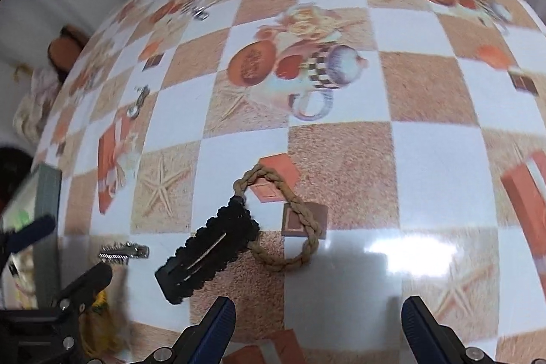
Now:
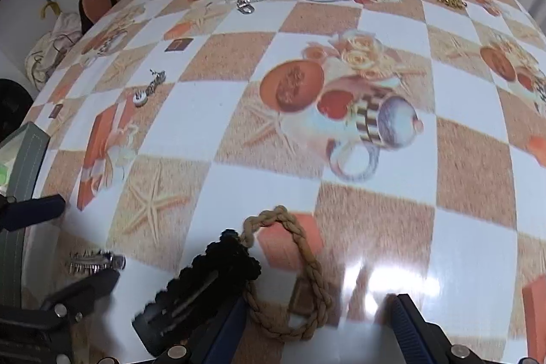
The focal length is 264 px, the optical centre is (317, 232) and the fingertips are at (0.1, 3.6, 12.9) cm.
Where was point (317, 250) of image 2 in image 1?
[296, 180]
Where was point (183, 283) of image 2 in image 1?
[198, 241]
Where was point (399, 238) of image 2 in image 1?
[363, 153]
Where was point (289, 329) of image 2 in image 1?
[288, 259]
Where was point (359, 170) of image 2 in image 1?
[318, 110]
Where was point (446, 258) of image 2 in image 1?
[412, 161]
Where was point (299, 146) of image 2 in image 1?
[266, 106]
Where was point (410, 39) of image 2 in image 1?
out of view
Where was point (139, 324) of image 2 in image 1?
[161, 274]
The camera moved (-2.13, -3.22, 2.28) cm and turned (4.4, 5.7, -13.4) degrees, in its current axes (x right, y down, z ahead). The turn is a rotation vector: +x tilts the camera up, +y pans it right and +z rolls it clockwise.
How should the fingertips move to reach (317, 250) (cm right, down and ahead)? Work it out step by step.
Same point in image 1: (296, 180)
Lens distortion: small
Corrected for the turn = (296, 180) rotated by (-4.4, -5.7, 13.4) degrees = (280, 194)
Shift in y = 194 - 250 = -56 px
Pixels from centre = 194 - 232 = -38 px
Depth = (focal length * move down - pixels from centre * move ahead) / shift = (264 * (-3.22) - (-38) * 2.28) / (-56) = (-850.08 - (-86.64)) / (-56) = -763.44 / (-56) = 13.6 cm
Right of the camera = (x - centre x) * depth / focal length = (317 - 317) * 13.6 / 264 = 0.0 cm
Down from the camera = (y - centre y) * depth / focal length = (250 - 232) * 13.6 / 264 = 0.9 cm
From the fingertips = (right, down, depth) - fingertips = (0.0, 0.9, 13.6) - (0.1, 3.6, 12.9) = (-0.1, -2.7, 0.7) cm
Is that point where the fingertips would close? no
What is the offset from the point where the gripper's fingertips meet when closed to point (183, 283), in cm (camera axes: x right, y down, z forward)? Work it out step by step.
Same point in image 1: (198, 241)
Lens distortion: too large to triangulate
Depth by eye ≈ 11.8 cm
Right of the camera ≈ -6.7 cm
Down from the camera ≈ 2.5 cm
From the fingertips = (right, down, depth) - fingertips = (-6.7, 2.5, 11.8) - (0.1, 3.6, 12.9) = (-6.8, -1.1, -1.1) cm
Is that point where the fingertips would close? no
